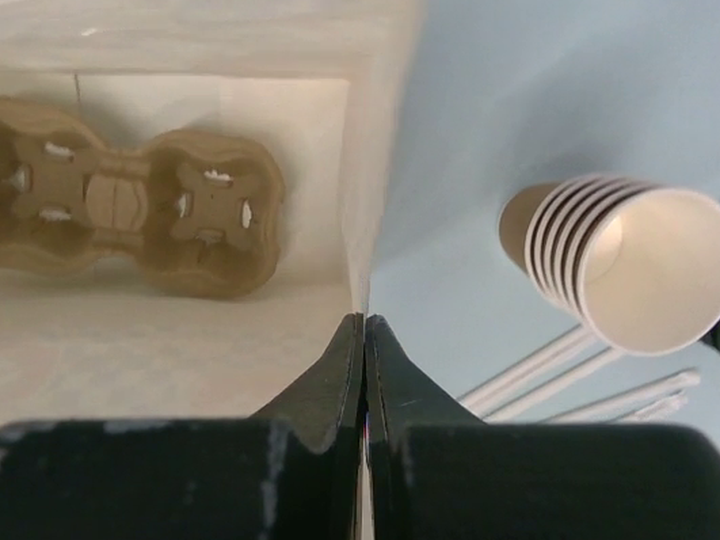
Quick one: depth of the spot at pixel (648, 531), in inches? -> 1.2in
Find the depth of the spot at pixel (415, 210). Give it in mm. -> 401mm
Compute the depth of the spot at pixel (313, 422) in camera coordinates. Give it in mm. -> 76mm
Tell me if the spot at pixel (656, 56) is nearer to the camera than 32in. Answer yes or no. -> yes
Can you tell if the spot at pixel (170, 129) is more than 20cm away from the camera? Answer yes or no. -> yes
